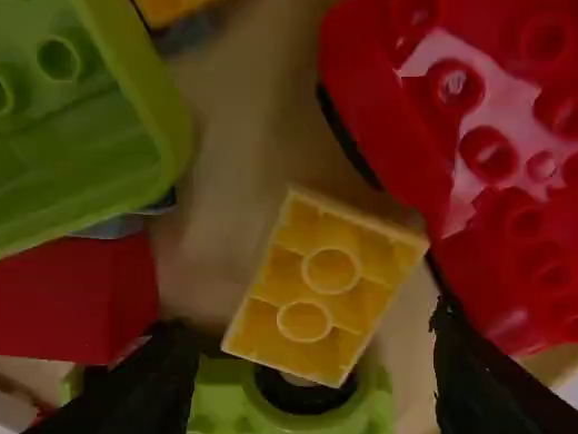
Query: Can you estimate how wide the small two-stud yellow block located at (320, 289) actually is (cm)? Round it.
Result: It's about 3cm across.
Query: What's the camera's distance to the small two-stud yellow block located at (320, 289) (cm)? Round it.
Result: Its depth is about 9cm.
